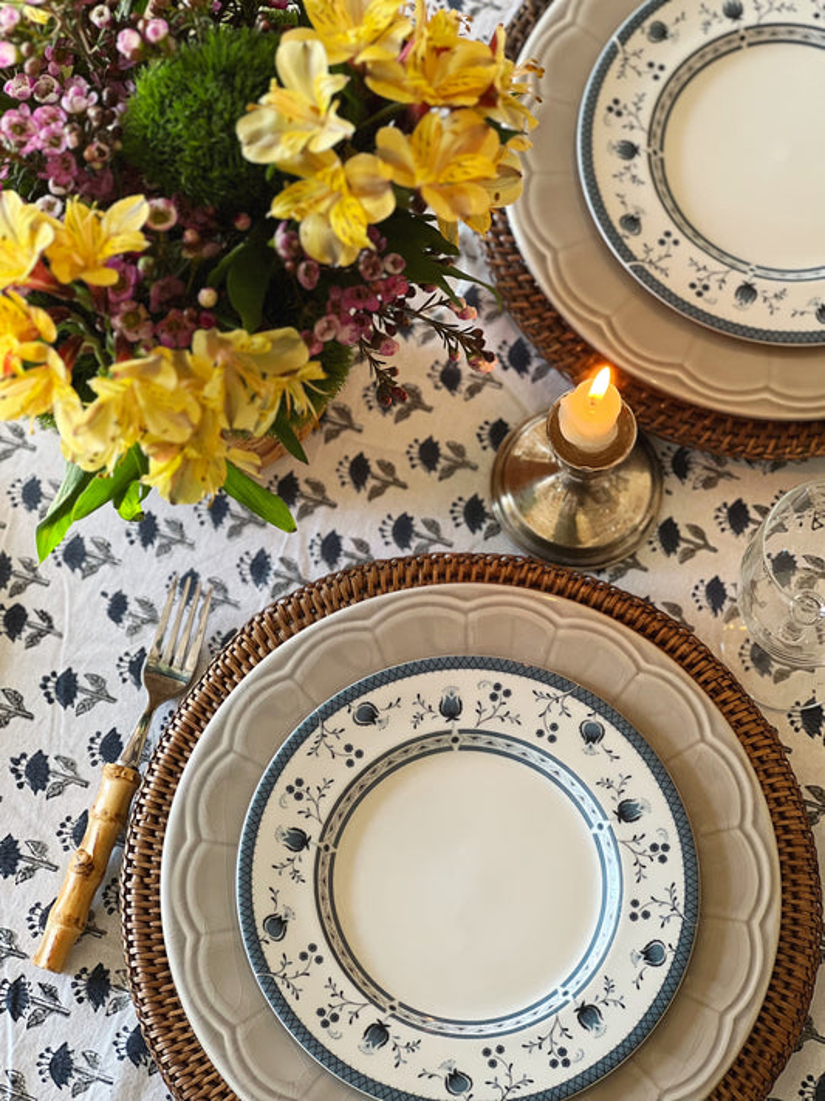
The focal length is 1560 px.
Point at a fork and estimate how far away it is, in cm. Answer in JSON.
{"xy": [124, 775], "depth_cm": 74.8}
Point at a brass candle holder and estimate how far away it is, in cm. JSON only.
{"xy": [576, 491], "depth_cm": 78.0}
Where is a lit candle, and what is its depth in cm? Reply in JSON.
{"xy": [590, 412], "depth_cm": 71.1}
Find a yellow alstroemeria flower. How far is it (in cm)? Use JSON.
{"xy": [130, 411], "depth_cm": 53.6}
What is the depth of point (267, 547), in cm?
80.3
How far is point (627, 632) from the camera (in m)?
0.71
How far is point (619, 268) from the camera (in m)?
0.76
